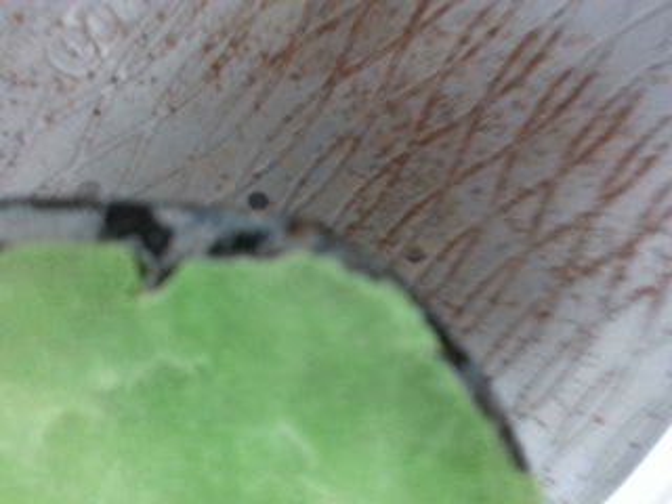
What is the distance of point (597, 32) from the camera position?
125 millimetres

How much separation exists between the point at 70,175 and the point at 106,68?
0.021 meters

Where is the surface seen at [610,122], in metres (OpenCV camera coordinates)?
(0.051, -0.025, 0.126)

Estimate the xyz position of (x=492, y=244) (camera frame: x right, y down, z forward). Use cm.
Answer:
(2.8, -0.1, 12.5)

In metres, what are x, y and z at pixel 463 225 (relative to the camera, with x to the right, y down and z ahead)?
(0.023, -0.005, 0.125)

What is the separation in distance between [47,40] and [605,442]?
5.15 inches

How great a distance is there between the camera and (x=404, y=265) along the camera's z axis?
0.125m

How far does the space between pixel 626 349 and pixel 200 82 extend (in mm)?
97

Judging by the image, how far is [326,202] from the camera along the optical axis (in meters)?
0.123

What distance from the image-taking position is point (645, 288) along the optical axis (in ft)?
0.418

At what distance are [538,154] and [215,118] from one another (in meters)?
0.063

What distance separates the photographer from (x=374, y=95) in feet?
0.405

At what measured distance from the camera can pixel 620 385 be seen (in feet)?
0.418

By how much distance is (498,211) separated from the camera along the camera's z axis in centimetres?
12.5

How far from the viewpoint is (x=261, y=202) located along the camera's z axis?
4.82 inches

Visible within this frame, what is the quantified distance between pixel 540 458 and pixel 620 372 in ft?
0.076

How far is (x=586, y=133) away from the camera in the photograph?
0.126m

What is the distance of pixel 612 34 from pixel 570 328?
5.8cm
